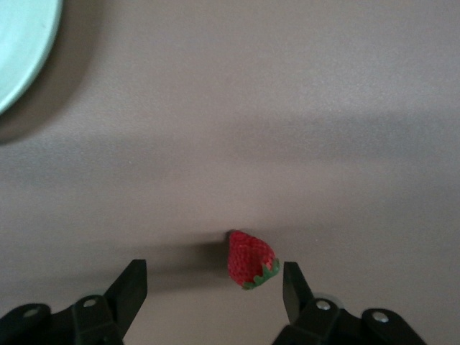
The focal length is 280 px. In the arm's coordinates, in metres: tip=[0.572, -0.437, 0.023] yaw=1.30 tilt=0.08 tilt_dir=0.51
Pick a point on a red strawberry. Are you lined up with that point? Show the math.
Red strawberry: at (253, 261)
Where the gripper would land: (215, 259)
Error right in the picture ~ 0.023 m
Error up in the picture ~ 0.012 m
Picture right, in the arm's axes = (cos(yaw), sin(yaw)) = (cos(1.30), sin(1.30)) = (0.267, 0.964)
Picture up, in the arm's axes = (-sin(yaw), cos(yaw)) = (-0.964, 0.267)
Move = error right * picture right + error up * picture up = 0.023 * (0.267, 0.964) + 0.012 * (-0.964, 0.267) = (-0.005, 0.025) m
Target = tip + move = (0.572, -0.437) + (-0.005, 0.025) = (0.567, -0.412) m
Distance to move = sqrt((-0.005)**2 + 0.025**2) = 0.025 m
Lined up (within 0.02 m)? 0.025 >= 0.02, so no
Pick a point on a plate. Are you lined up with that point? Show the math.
Plate: at (29, 21)
Where the gripper would land: (215, 259)
Error right in the picture ~ -0.096 m
Error up in the picture ~ 0.148 m
Picture right, in the arm's axes = (cos(yaw), sin(yaw)) = (cos(1.30), sin(1.30)) = (0.267, 0.964)
Picture up, in the arm's axes = (-sin(yaw), cos(yaw)) = (-0.964, 0.267)
Move = error right * picture right + error up * picture up = -0.096 * (0.267, 0.964) + 0.148 * (-0.964, 0.267) = (-0.168, -0.053) m
Target = tip + move = (0.572, -0.437) + (-0.168, -0.053) = (0.404, -0.490) m
Distance to move = sqrt((-0.168)**2 + (-0.053)**2) = 0.176 m
Lined up (within 0.02 m)? 0.176 >= 0.02, so no
